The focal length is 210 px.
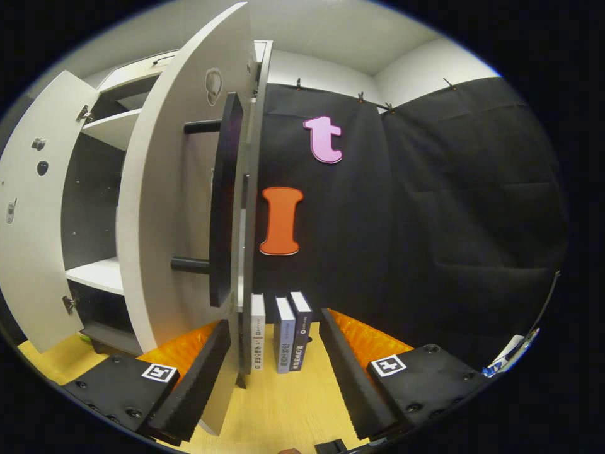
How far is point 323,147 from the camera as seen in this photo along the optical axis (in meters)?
0.82

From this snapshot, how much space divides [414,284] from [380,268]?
193 millimetres

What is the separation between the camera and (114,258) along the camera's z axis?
41.8 centimetres

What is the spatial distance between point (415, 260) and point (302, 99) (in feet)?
3.29

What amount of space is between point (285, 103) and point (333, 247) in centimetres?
78.7

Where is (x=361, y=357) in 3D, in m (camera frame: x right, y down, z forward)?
(0.034, 0.074, 0.079)

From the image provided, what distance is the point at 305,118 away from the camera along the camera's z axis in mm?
807

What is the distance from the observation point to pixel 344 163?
839 millimetres

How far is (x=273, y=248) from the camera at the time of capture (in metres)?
0.73

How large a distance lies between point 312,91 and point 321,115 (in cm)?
20.9

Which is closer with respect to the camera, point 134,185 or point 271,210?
point 134,185

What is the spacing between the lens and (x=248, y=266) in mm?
293

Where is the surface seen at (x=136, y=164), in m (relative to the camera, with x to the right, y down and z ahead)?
(-0.080, -0.037, 0.069)

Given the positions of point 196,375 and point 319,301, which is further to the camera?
point 319,301

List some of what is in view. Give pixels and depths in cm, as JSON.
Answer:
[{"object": "books", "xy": [279, 331], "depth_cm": 44.2}]

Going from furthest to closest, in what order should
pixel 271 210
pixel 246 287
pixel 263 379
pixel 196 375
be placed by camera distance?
pixel 271 210, pixel 263 379, pixel 246 287, pixel 196 375

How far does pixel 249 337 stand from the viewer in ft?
1.03

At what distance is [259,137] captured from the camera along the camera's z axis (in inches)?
11.39
